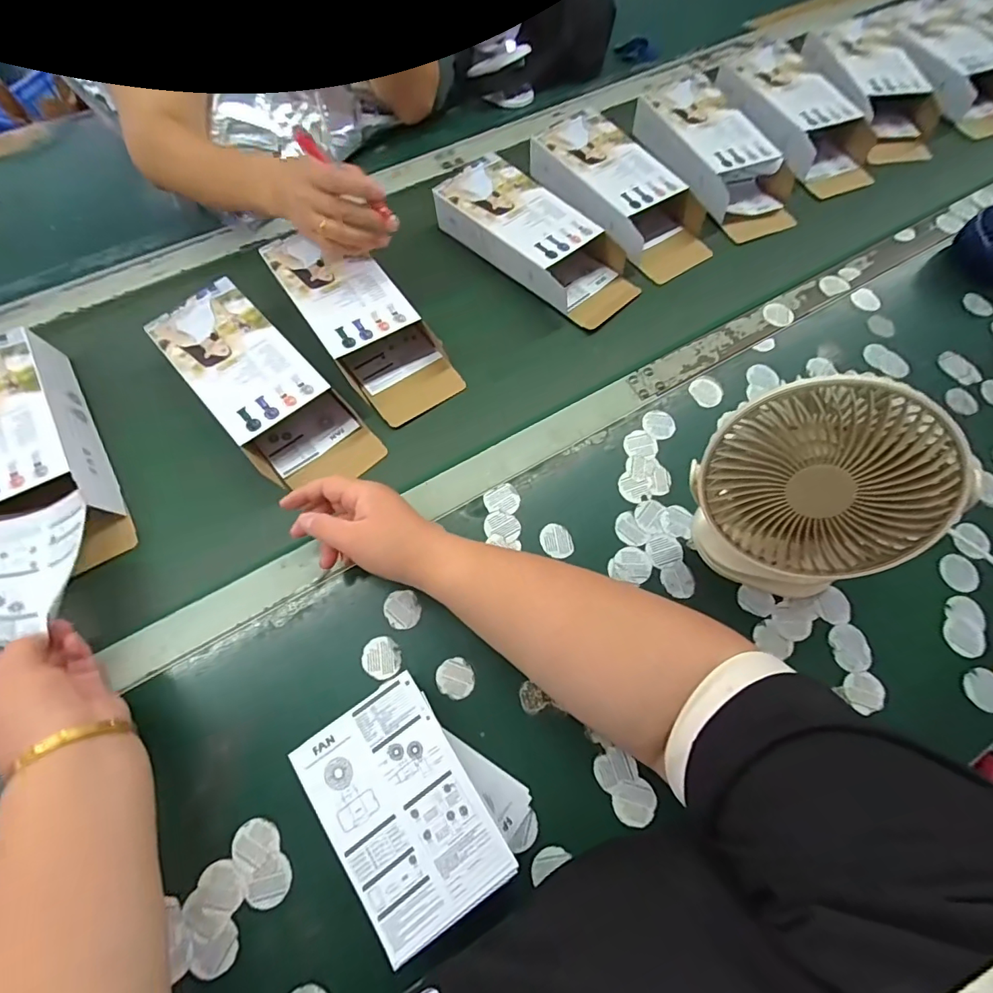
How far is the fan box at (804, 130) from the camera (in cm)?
62.9
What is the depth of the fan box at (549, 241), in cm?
55.6
